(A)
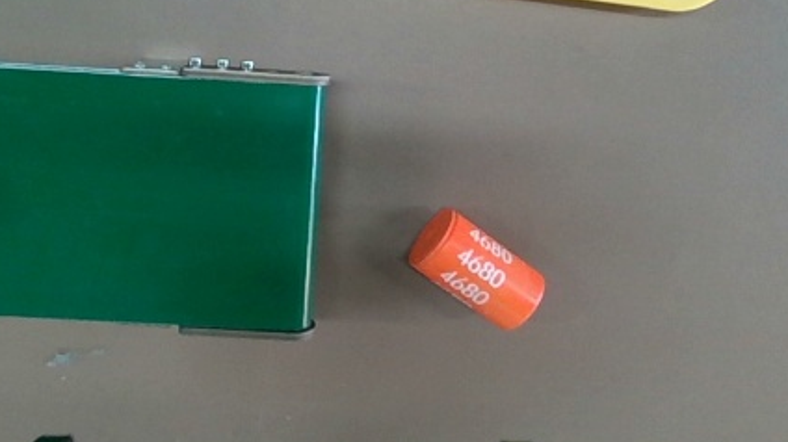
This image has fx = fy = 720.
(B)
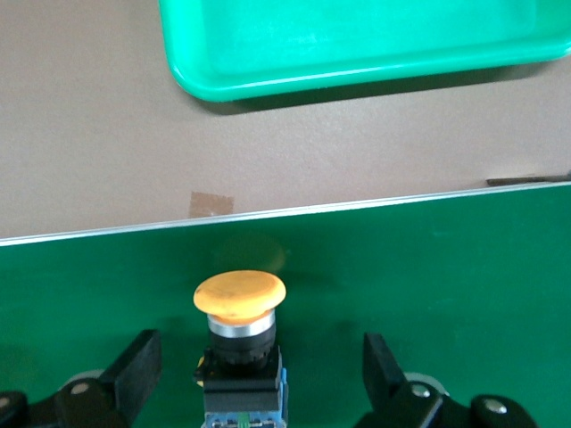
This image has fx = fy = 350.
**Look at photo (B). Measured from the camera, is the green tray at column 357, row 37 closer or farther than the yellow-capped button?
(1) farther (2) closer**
(1) farther

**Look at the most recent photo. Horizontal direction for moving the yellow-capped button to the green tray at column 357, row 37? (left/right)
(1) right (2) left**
(1) right

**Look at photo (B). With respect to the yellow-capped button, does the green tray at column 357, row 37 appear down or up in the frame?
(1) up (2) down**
(1) up

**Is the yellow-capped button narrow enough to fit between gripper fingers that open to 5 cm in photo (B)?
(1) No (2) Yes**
(2) Yes

